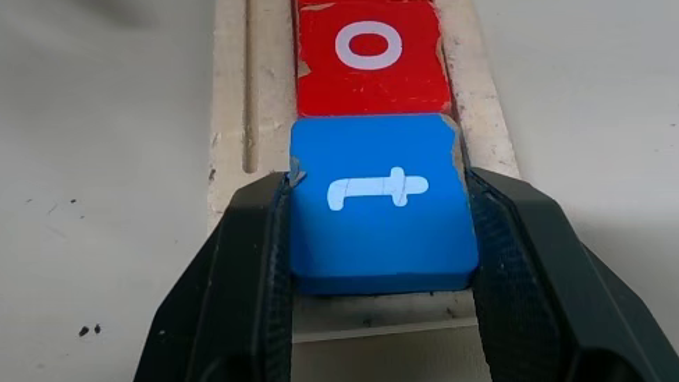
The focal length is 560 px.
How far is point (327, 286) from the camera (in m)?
0.085
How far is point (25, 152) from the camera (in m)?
0.119
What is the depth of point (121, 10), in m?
0.139
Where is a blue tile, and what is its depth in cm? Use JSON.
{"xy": [380, 219], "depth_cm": 8.7}
